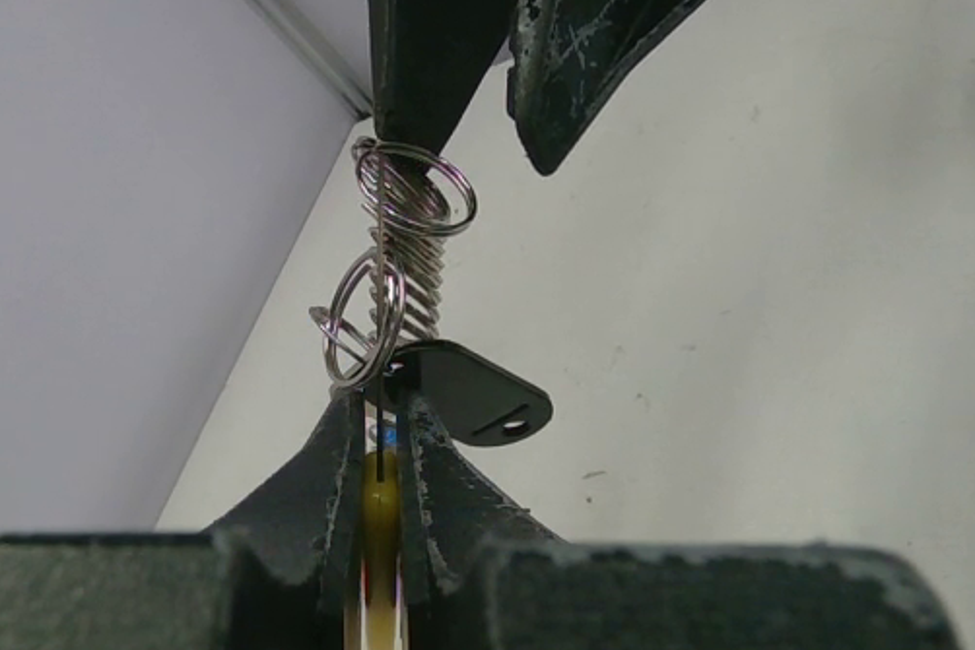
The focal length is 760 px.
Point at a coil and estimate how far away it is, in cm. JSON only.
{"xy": [408, 204], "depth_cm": 14.9}
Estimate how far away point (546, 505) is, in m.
0.466
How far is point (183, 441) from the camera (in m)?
0.802
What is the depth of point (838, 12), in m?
0.548
